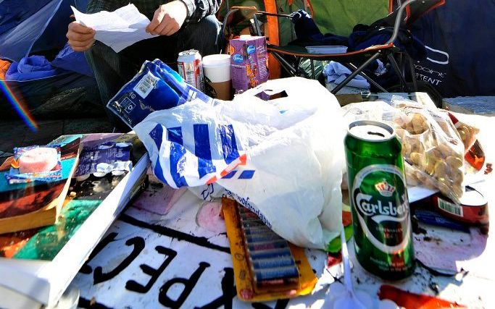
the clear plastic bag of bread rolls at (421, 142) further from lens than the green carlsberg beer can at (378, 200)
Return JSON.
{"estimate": true}
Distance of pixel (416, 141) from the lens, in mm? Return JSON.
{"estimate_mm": 779}
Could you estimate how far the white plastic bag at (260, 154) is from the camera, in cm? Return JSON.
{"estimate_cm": 72.4}
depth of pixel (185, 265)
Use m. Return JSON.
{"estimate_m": 0.701}
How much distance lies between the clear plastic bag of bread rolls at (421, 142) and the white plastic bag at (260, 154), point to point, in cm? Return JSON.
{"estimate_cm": 23.5}
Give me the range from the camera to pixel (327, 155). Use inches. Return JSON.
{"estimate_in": 28.8}
